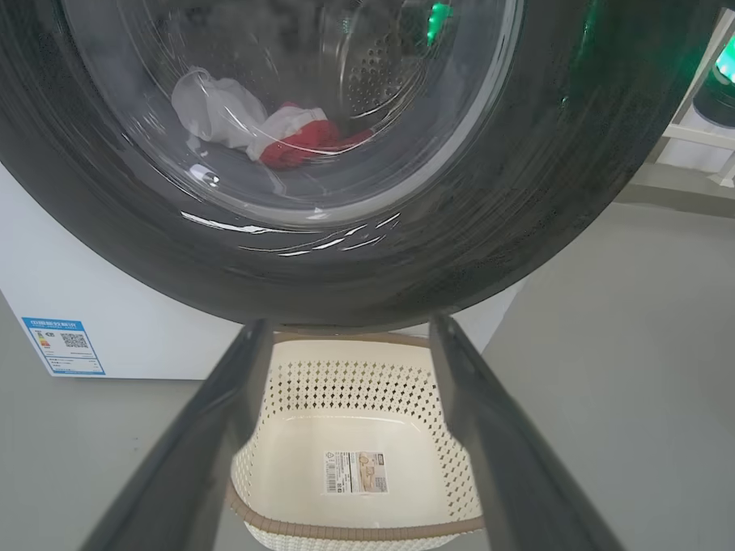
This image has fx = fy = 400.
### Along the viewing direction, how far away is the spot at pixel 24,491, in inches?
16.4 in

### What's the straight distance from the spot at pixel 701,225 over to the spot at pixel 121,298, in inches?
67.9 in

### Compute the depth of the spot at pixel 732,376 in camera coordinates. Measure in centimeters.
78.7 cm

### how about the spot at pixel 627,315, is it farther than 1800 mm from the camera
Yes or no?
no

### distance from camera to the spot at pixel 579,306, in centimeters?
88.9 cm

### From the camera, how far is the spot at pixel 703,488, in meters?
0.579 m

